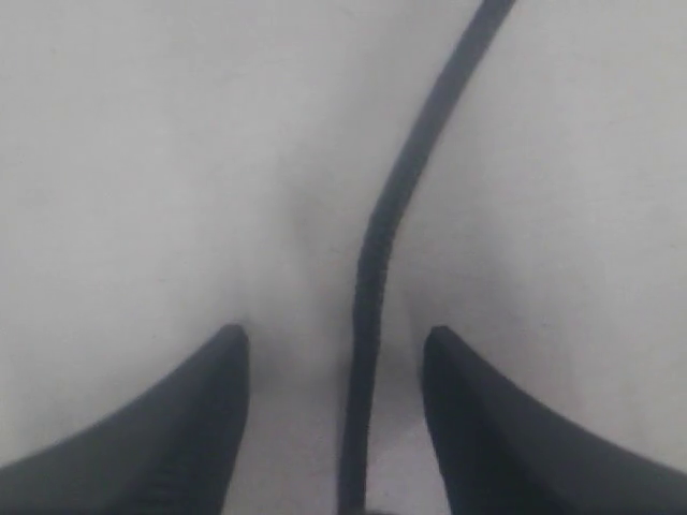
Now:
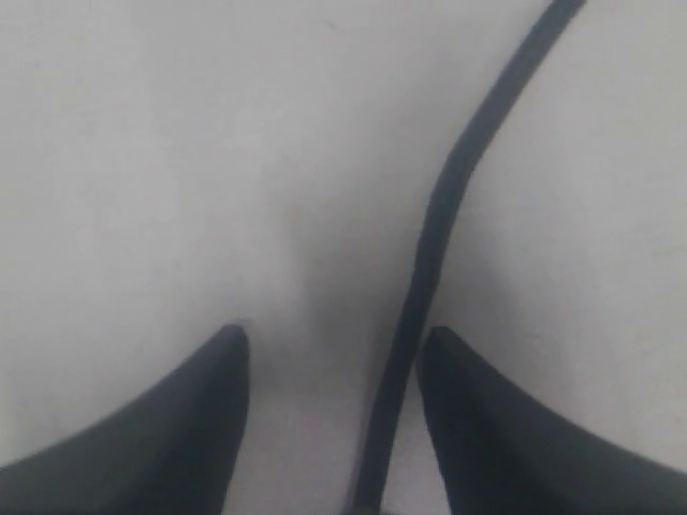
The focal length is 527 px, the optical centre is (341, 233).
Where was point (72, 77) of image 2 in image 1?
[76, 71]
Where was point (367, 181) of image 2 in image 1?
[373, 176]
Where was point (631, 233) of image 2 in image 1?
[636, 227]
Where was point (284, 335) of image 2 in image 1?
[291, 329]
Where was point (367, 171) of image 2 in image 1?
[373, 165]
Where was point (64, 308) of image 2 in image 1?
[70, 303]
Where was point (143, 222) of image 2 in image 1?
[148, 217]
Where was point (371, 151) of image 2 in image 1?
[377, 146]
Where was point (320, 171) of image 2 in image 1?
[326, 165]
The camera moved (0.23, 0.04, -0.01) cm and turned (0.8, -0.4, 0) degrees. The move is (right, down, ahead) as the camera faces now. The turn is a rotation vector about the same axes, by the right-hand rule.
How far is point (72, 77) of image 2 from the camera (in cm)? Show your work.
In image 1: (76, 71)
Lens distortion: small
Corrected for the turn = (76, 71) rotated by (-0.8, 0.4, 0) degrees = (82, 80)
Parallax in x = 82 - 72 = 10 px
Pixels from centre = 82 - 341 = -259 px
Depth = (focal length × move right - pixels from centre × move ahead) / parallax = (527 × 0.23 - (-259) × (-0.01)) / 10 = (121.21 - 2.59) / 10 = 118.62 / 10 = 11.9 cm
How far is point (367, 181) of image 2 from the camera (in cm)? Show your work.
In image 1: (373, 176)
Lens distortion: small
Corrected for the turn = (373, 176) rotated by (-0.8, 0.4, 0) degrees = (377, 183)
Parallax in x = 377 - 367 = 10 px
Pixels from centre = 377 - 341 = 36 px
Depth = (focal length × move right - pixels from centre × move ahead) / parallax = (527 × 0.23 - 36 × (-0.01)) / 10 = (121.21 - (-0.36)) / 10 = 121.57 / 10 = 12.2 cm
